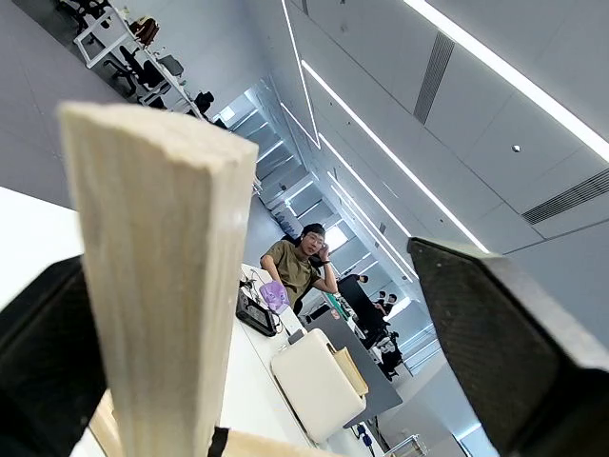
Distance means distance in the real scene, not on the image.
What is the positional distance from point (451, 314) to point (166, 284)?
2.53 inches

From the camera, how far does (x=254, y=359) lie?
69.0 cm

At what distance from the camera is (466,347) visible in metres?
0.07

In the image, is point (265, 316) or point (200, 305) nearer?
point (200, 305)

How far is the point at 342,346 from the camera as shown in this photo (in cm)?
93.1

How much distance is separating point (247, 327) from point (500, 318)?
2.533ft

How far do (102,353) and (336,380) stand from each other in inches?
28.68

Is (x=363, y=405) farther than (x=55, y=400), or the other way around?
(x=363, y=405)

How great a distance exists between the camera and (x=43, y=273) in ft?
0.20

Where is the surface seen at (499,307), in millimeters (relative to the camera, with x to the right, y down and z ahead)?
(38, 13, 55)

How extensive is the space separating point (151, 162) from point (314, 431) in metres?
0.79

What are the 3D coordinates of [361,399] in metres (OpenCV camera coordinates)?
(0.145, 0.389, 0.704)

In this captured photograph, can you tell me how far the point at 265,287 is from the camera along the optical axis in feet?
3.38

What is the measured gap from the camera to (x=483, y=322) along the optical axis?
0.06 meters

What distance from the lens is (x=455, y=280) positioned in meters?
0.07

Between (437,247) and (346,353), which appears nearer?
(437,247)

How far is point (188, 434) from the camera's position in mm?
70

